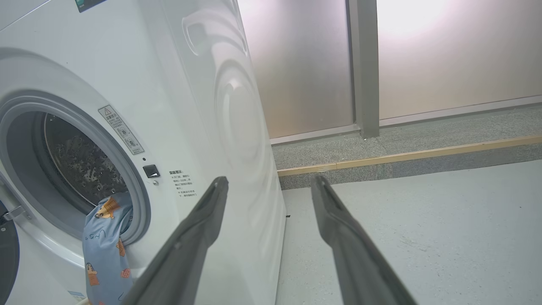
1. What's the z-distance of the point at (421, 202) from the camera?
The depth is 785mm.
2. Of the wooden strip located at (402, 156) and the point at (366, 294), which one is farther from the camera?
The wooden strip located at (402, 156) is further.
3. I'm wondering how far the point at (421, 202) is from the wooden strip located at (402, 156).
Close to 224mm.
